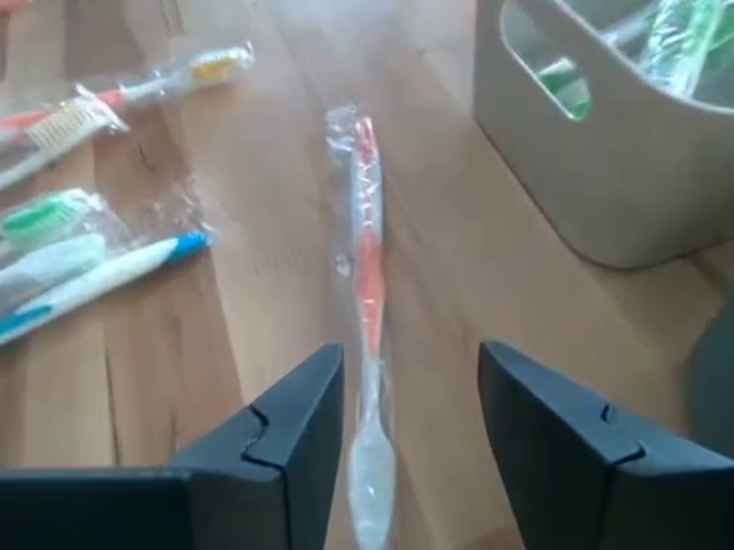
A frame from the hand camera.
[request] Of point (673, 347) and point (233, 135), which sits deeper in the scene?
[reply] Point (233, 135).
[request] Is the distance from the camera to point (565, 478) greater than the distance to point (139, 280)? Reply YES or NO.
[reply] NO.
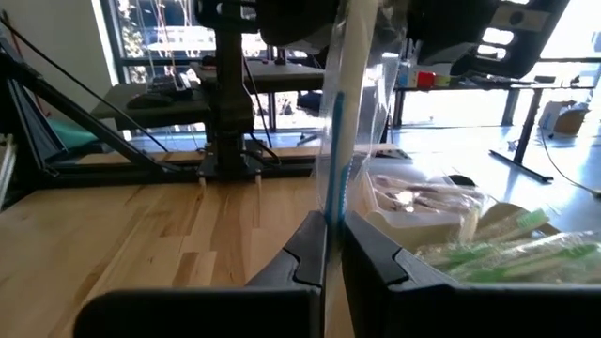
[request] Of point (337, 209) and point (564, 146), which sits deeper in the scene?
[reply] Point (564, 146).
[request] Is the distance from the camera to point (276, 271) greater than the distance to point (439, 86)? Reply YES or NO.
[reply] NO.
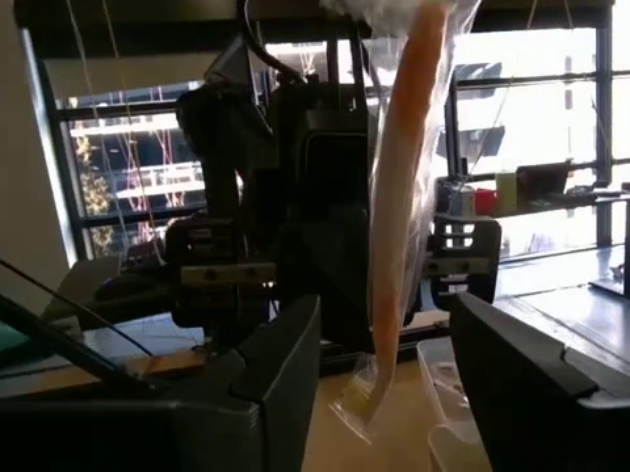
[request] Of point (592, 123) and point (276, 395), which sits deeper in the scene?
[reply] Point (592, 123).
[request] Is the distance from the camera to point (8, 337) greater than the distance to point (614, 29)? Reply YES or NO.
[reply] NO.
